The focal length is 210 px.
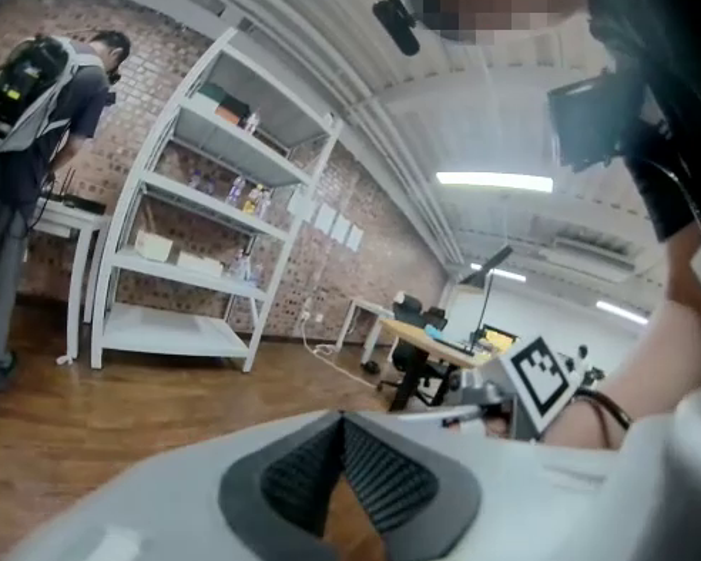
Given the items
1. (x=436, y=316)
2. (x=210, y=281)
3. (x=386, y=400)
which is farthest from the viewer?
(x=436, y=316)

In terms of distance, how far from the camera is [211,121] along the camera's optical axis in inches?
32.34

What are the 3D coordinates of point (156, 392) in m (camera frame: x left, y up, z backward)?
(0.939, -0.523, -0.714)

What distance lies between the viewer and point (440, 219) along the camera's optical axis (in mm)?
3494

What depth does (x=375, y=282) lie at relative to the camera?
128.18 inches

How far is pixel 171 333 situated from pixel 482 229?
466.7cm

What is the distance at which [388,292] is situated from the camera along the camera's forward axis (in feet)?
11.774

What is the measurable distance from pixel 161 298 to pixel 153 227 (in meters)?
0.526

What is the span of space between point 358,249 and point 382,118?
1518 mm

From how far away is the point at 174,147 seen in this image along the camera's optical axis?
1.112 metres

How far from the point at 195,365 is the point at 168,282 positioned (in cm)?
67.5

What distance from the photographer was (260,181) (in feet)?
5.294

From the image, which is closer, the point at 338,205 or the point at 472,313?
the point at 338,205

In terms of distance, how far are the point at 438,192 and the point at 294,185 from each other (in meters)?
2.405

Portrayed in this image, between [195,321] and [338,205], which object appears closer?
[195,321]

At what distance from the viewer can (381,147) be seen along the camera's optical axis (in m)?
2.276

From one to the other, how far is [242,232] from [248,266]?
465 mm

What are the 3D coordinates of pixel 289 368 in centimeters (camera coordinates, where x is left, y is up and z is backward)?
(50.3, -73.2, -165.4)

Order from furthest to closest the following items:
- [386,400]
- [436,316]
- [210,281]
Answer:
[436,316], [386,400], [210,281]

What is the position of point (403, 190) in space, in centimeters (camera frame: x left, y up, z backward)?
(-82.0, 138.6, -319.5)

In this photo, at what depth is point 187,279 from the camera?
92.0 cm

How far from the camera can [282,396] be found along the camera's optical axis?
1205 millimetres

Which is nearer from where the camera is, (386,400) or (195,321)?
(195,321)
